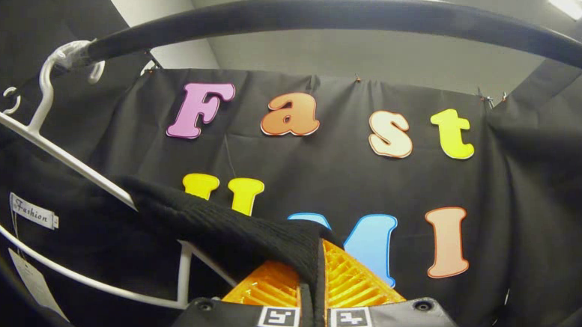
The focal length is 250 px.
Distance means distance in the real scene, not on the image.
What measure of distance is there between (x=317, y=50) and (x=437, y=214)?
2.004 meters

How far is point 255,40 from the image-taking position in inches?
80.80

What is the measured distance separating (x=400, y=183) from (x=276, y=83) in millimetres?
710

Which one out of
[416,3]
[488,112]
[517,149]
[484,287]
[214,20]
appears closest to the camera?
[416,3]

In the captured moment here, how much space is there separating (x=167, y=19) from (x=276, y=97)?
0.909 meters

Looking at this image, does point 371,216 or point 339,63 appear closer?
point 371,216

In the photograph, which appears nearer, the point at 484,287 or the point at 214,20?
the point at 214,20

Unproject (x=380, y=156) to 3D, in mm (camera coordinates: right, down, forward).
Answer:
(311, -25, 795)

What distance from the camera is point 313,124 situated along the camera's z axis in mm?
880

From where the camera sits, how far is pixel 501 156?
0.679 m

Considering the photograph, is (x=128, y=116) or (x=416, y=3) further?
(x=128, y=116)

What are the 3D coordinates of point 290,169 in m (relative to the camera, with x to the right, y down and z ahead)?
(-0.003, 0.024, 0.804)

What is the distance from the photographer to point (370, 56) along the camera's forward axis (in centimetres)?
198.4

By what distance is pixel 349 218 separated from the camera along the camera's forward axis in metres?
0.705

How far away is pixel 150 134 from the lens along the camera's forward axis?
906 mm

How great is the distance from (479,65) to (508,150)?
5.700 feet

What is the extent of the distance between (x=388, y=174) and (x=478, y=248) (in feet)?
1.499

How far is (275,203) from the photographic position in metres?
0.752

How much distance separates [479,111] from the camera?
844mm

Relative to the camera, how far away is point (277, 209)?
0.743m

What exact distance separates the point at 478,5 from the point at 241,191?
209.6 centimetres

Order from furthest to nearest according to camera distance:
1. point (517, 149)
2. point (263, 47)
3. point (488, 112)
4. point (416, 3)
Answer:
point (263, 47) → point (488, 112) → point (517, 149) → point (416, 3)

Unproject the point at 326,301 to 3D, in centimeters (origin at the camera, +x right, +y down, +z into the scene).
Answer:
(1.3, 6.4, 8.1)
